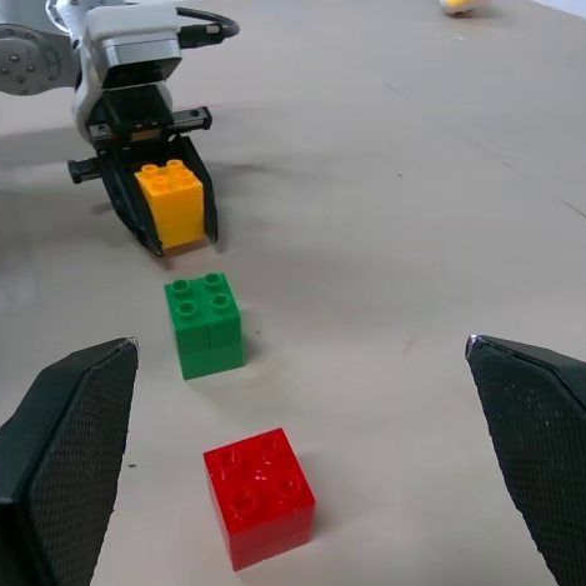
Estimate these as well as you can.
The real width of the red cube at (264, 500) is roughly 3.0 cm.
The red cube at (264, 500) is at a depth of 15.8 cm.
